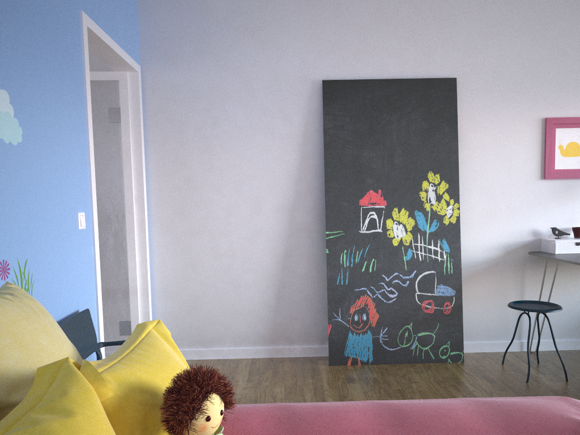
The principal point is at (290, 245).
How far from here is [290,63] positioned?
3.57 m

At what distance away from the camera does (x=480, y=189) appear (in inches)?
145

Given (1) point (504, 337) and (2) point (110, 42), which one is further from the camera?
(1) point (504, 337)

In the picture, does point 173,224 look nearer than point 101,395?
No

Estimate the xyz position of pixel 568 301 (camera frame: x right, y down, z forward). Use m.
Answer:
(2.08, 0.42, 3.75)

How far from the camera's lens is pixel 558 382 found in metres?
3.12

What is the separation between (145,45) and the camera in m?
3.55

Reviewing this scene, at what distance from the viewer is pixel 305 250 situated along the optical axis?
369cm

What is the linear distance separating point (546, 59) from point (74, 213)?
333 cm

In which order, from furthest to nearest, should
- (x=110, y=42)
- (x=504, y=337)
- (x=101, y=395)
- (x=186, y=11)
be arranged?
(x=504, y=337) > (x=186, y=11) > (x=110, y=42) > (x=101, y=395)

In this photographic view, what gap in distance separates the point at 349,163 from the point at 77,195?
1867 millimetres

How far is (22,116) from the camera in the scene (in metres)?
1.92

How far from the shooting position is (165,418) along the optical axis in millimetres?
1138

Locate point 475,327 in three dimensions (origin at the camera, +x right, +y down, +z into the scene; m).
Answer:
(1.39, 0.62, 3.76)

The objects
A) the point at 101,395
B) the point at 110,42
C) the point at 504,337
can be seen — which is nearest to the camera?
the point at 101,395

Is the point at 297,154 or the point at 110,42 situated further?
the point at 297,154

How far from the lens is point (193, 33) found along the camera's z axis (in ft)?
11.6

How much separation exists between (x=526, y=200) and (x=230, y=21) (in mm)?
2500

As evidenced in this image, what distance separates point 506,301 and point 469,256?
45 cm

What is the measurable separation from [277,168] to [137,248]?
1.16 metres

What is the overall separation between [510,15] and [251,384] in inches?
123

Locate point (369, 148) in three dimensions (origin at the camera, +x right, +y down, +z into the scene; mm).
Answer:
(564, -687, 3553)

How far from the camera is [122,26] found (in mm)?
3159
